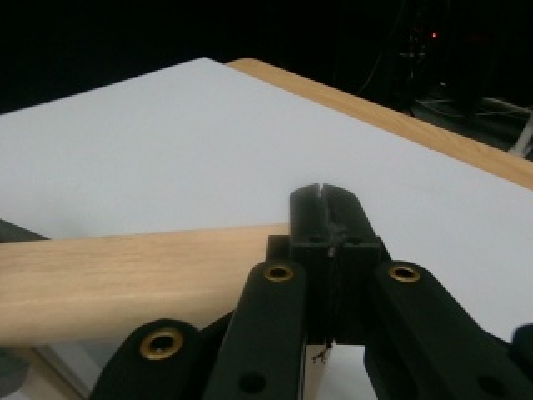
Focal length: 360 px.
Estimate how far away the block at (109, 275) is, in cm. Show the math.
Actual size: about 3.3 cm
Edge pixels: (107, 237), (114, 339)
Apparent size = sqrt((114 - 107)^2 + (339 - 237)^2) = 102 px
Distance = focal length * actual size / apparent size = 360 * 3.3 / 102 = 11.6 cm
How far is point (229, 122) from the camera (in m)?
0.434
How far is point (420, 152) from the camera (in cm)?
39.6
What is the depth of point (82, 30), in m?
0.834
